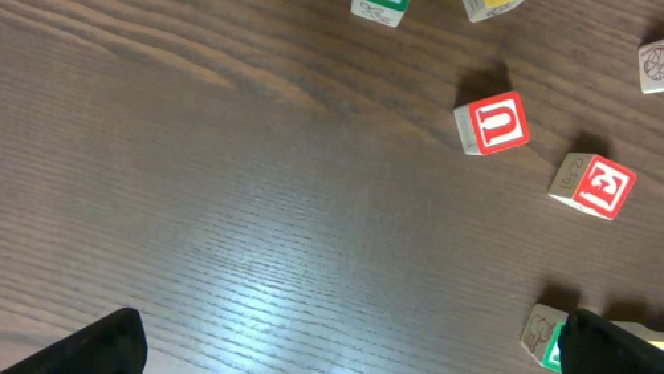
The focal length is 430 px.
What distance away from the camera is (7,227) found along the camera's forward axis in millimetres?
275

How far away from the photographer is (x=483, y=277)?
0.28 m

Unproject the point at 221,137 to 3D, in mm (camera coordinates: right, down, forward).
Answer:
(-68, -31, 269)

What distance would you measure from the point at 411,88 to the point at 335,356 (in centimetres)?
17.9

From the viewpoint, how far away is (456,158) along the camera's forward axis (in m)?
0.27

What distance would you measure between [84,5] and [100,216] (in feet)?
0.42

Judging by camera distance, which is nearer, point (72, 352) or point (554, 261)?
point (72, 352)

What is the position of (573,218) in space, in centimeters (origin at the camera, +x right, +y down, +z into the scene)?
(15.7, 2.0, 27.2)

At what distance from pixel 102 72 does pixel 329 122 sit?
14.2cm

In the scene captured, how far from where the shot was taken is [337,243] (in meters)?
0.28

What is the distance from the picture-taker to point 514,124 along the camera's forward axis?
237 millimetres

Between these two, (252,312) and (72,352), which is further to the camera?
(252,312)

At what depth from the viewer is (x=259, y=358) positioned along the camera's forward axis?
0.925 ft

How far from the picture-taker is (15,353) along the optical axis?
0.925ft

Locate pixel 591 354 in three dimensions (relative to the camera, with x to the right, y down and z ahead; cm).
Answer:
(4.8, 3.1, 7.8)

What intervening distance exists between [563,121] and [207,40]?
228mm

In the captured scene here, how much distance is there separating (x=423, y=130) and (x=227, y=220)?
135mm

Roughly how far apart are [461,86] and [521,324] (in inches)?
6.30

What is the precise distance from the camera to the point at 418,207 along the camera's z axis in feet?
0.90

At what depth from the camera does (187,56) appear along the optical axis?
10.43 inches
